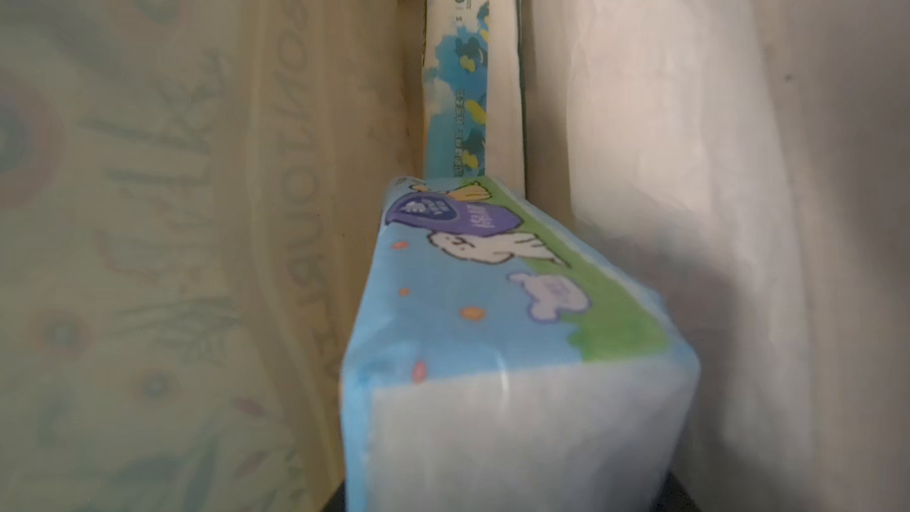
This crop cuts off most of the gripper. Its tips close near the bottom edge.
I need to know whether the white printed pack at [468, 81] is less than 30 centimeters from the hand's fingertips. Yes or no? yes
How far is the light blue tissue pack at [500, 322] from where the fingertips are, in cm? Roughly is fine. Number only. 5
